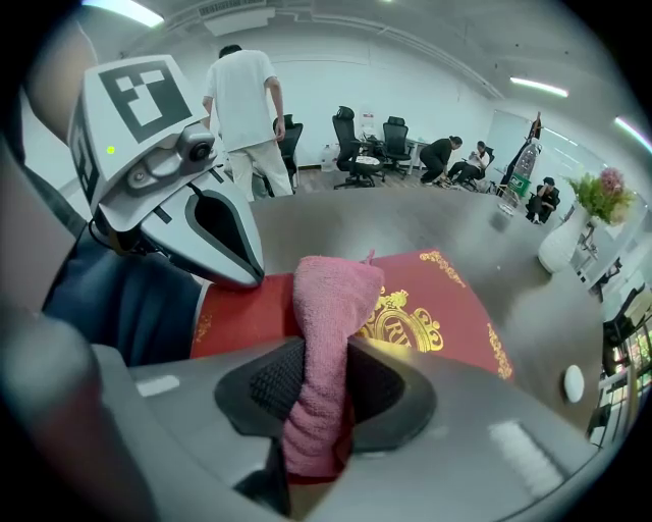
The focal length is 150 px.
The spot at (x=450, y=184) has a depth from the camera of 2.45 m.
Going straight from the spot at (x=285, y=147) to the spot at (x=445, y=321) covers 2.06 m.
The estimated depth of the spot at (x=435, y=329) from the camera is 0.11 m.
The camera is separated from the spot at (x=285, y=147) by 1.52 m.
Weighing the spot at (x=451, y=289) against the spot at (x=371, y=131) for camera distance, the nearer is the spot at (x=451, y=289).
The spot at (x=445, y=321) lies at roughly 0.11 m from the camera.
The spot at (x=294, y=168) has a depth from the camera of 1.70 m.
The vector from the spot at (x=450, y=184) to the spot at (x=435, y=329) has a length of 3.78 m.
